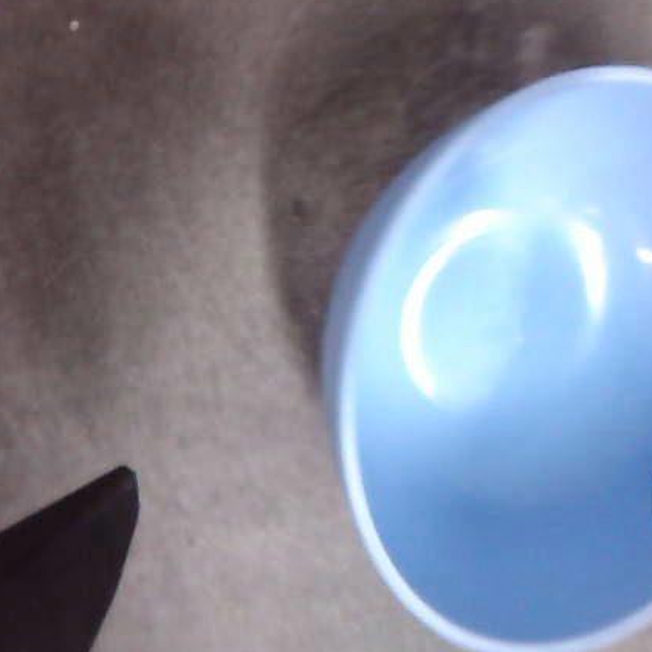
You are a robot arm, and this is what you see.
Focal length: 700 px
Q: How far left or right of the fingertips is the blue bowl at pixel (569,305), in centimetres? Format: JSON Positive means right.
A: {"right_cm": 5.1}
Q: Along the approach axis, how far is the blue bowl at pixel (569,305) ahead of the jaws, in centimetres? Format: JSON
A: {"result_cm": 10.1}
